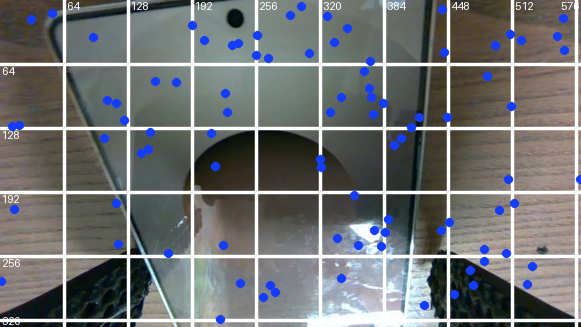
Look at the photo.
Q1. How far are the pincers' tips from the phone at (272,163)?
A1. 0.041 metres.

